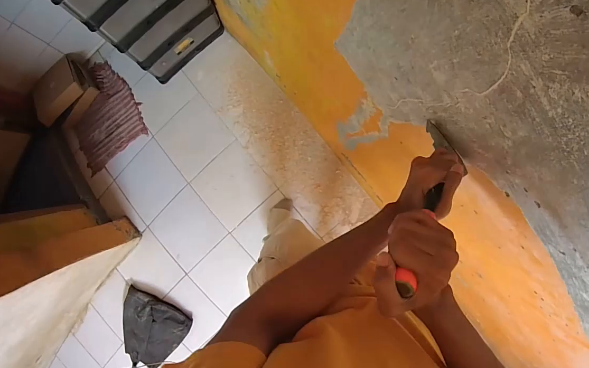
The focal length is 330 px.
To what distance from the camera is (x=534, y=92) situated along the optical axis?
0.25m

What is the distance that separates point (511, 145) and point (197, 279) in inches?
56.35

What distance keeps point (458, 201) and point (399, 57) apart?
35.2 centimetres

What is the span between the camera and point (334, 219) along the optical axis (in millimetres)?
1483

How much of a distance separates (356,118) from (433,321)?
62.4 cm

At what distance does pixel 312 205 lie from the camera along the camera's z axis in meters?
1.47

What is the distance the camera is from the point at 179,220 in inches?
58.25

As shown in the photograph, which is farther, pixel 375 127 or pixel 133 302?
pixel 133 302

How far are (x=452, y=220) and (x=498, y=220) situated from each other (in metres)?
0.23

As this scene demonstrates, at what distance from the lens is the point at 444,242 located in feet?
0.96

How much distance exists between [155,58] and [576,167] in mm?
1423

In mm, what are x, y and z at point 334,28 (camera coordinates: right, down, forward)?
(61, -298, 569)

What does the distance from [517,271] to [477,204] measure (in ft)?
0.65

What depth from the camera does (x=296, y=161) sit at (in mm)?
1480

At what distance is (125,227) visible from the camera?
54.19 inches

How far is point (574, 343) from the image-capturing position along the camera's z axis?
0.47 metres

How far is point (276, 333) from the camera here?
0.33 m

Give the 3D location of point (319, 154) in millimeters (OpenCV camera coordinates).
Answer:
(110, -135, 1471)

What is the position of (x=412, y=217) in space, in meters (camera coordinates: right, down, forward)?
(0.121, 0.034, 0.317)
